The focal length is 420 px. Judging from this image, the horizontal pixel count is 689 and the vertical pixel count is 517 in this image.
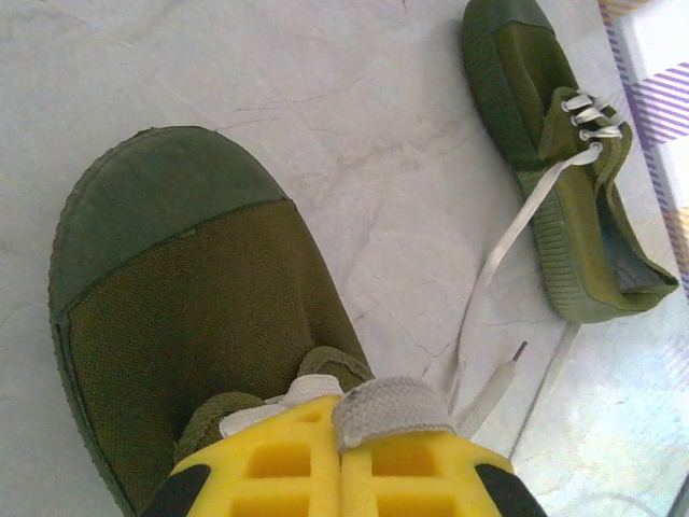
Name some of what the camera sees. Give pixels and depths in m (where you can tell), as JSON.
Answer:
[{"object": "flat pale lace", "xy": [393, 409]}, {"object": "table", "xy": [323, 108], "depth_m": 0.231}]

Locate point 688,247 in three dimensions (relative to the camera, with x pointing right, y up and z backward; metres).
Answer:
(0.468, 0.017, -0.559)

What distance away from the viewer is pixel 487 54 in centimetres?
29.0

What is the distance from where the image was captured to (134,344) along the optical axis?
0.126m

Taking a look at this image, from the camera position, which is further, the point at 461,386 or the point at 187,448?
the point at 461,386

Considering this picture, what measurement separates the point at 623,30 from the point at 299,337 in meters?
0.657

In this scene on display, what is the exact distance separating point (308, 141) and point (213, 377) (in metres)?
0.136

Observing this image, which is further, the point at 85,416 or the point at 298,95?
the point at 298,95

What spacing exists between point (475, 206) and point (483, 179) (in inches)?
1.02

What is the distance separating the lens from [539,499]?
28.1cm

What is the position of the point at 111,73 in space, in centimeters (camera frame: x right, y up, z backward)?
(-9.2, 7.6, -17.0)

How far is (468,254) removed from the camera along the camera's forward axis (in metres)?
0.281

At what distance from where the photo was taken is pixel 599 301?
0.292 m

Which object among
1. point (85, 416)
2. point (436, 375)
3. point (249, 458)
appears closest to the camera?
point (249, 458)

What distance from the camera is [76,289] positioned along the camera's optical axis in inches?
4.83

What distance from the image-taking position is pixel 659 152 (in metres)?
0.557

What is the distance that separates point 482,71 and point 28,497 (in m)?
0.331

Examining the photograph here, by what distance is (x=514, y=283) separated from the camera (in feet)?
1.001
